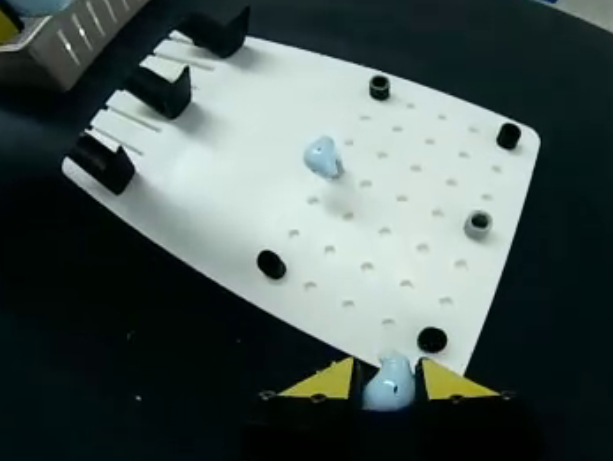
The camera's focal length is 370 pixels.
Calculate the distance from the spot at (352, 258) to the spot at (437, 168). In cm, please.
6.7 centimeters
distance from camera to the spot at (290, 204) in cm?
19.4 centimeters
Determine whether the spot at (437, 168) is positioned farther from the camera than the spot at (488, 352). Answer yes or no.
yes
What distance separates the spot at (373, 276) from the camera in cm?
17.1 centimeters
